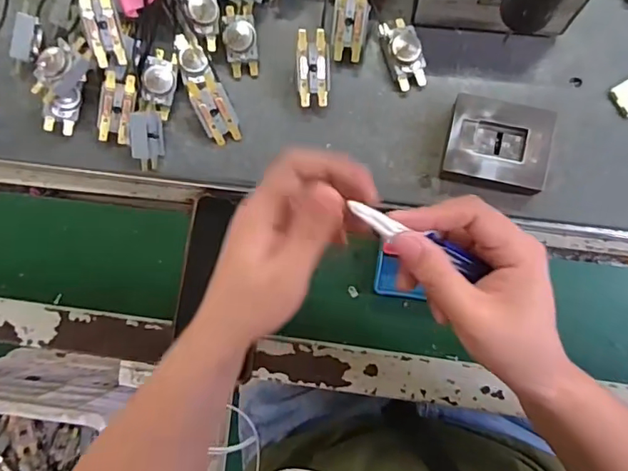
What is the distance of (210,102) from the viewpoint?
1.430ft

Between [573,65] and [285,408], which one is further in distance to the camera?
[285,408]

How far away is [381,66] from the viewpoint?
0.45 meters

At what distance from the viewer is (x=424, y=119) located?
1.456ft

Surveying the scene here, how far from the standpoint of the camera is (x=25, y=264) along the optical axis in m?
0.51

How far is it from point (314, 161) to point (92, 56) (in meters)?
0.26

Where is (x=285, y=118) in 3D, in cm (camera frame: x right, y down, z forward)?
(-2.5, -10.2, 45.6)

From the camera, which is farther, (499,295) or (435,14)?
(435,14)

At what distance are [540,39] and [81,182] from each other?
0.44 meters

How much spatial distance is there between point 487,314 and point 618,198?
0.760 ft

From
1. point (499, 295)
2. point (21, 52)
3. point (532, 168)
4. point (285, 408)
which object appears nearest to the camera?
point (499, 295)

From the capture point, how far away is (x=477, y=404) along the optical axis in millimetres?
452

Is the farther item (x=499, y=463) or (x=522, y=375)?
(x=499, y=463)

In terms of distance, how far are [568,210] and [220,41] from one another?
12.82 inches

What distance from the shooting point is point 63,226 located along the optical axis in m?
0.52

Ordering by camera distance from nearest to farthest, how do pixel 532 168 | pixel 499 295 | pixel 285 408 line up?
pixel 499 295 < pixel 532 168 < pixel 285 408

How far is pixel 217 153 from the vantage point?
1.494 ft

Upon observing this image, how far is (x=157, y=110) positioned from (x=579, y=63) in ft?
1.18

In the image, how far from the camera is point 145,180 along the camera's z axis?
48.9 cm

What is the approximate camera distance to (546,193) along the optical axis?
431mm

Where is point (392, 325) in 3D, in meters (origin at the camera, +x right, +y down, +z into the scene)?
(0.070, 0.080, 0.469)

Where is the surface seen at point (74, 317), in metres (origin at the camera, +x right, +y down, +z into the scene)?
(-0.220, 0.076, 0.487)

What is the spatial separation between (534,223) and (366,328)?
170 millimetres
